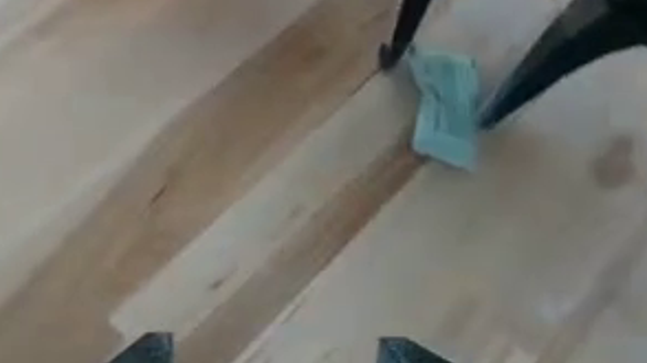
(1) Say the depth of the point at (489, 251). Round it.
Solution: 31 centimetres
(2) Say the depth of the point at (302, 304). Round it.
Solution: 28 centimetres
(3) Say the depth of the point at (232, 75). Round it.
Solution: 31 centimetres
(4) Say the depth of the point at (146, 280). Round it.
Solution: 26 centimetres
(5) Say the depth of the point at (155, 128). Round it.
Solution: 29 centimetres
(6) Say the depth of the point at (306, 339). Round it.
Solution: 27 centimetres
